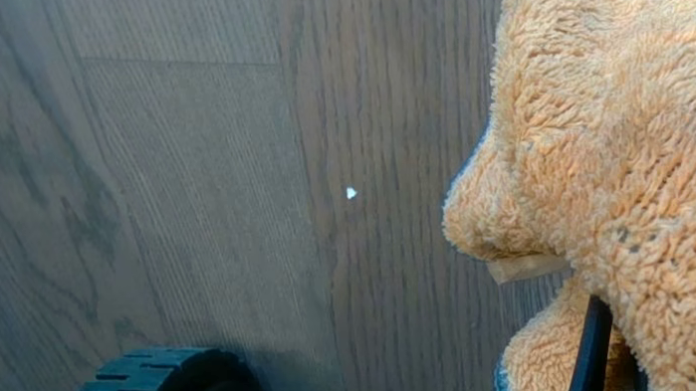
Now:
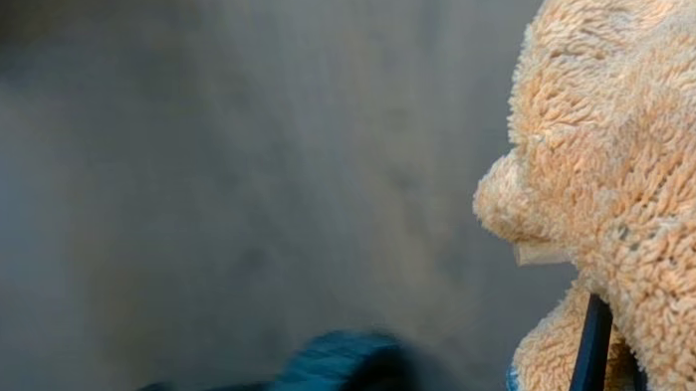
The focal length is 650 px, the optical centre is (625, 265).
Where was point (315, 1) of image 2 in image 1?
out of view
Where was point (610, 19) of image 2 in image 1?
moved
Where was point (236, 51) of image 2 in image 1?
out of view
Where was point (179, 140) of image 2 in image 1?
out of view
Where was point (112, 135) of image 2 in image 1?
out of view
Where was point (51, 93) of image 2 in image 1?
out of view
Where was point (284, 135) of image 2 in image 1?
out of view
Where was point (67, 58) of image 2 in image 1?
out of view
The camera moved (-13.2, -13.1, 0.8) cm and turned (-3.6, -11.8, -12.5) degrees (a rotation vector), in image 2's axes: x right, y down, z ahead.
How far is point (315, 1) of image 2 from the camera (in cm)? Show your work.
Match in image 1: out of view, so can't triangulate
Depth by eye ≈ 44.0 cm
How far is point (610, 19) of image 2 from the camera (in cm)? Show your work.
Match in image 1: it moved, so can't triangulate
Depth by eye ≈ 11.7 cm
